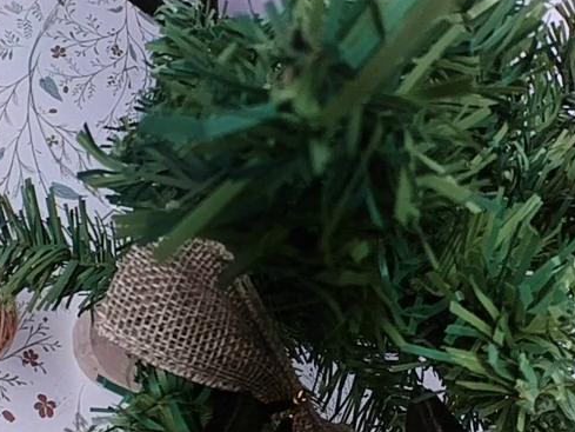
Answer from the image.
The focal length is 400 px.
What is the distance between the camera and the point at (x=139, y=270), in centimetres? 7.6 centimetres.
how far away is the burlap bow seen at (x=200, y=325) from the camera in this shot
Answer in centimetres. 7.7 centimetres.
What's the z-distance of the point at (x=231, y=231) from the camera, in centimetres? 7.1 centimetres.
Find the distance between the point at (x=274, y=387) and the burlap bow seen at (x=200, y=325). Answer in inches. 0.9 inches.
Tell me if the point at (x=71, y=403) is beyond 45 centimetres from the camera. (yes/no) No.
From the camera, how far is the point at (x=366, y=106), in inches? 2.4 inches.
